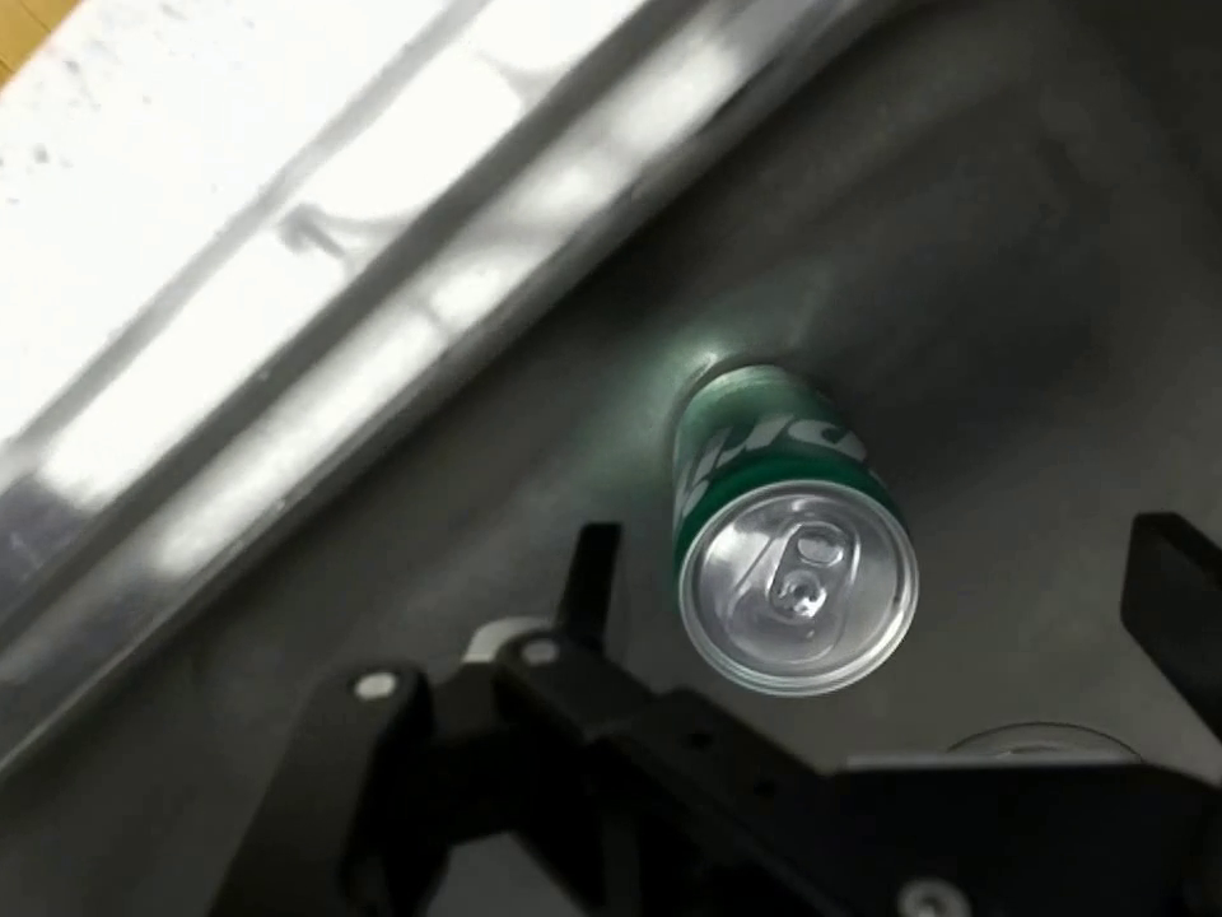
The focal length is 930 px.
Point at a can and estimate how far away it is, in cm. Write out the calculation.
Location: (797, 564)
Edges: (674, 543), (898, 515)
Span in pixels = sqrt((898 - 674)**2 + (543 - 515)**2) = 226 px
Actual span ~ 5.0 cm
Depth = focal length * actual span / span in pixels = 930 * 5.0 / 226 = 20.6 cm
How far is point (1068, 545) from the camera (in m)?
0.319
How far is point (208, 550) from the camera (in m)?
0.181
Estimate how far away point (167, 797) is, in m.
0.319
